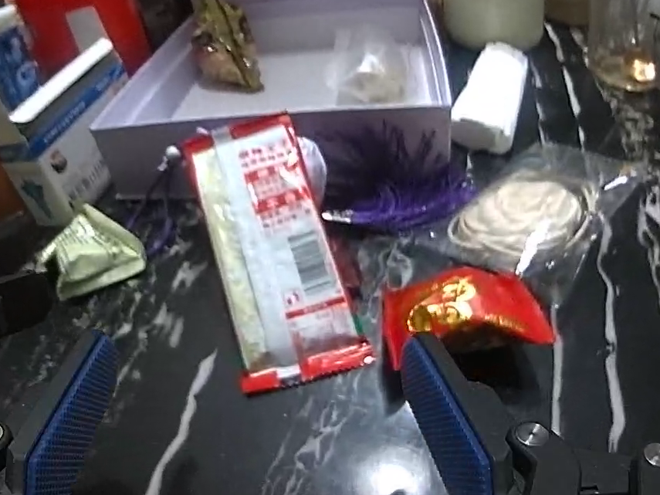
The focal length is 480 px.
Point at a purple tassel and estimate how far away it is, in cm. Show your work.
Pixel: (383, 184)
Endpoints: (393, 127), (400, 230)
Size in pixels = √((400 − 393)² + (230 − 127)²) = 103 px
Real size ≈ 5.5 cm
Depth = focal length × real size ÷ size in pixels = 480 × 5.5 ÷ 103 = 25.6 cm
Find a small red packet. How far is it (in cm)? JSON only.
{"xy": [468, 306], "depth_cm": 16.6}
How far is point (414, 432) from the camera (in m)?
0.165
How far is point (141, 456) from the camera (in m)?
0.179
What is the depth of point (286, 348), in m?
0.199
